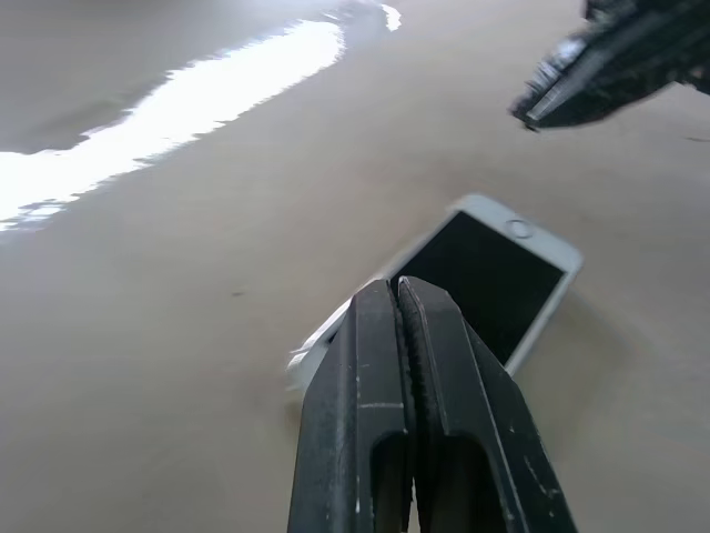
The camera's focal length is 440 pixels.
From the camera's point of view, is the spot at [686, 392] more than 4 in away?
yes
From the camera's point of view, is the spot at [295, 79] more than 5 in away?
yes
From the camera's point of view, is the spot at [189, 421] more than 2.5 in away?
yes
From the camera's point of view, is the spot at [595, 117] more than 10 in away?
no
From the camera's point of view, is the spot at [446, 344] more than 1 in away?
yes
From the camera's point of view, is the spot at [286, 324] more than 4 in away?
yes
